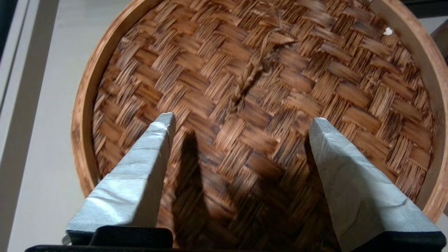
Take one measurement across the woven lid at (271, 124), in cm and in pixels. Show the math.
Actual span ≈ 24.9 cm
Opposite edges: (93, 124), (432, 124)
Apparent span = 432 - 93 = 339 px
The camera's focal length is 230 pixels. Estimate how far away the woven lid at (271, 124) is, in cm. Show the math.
Depth = focal length * actual span / apparent span = 230 * 24.9 / 339 = 16.9 cm
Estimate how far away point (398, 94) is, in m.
0.16
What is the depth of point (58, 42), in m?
0.33
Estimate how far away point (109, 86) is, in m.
0.18
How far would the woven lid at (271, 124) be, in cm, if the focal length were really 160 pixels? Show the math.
Depth = focal length * actual span / apparent span = 160 * 24.9 / 339 = 11.8 cm
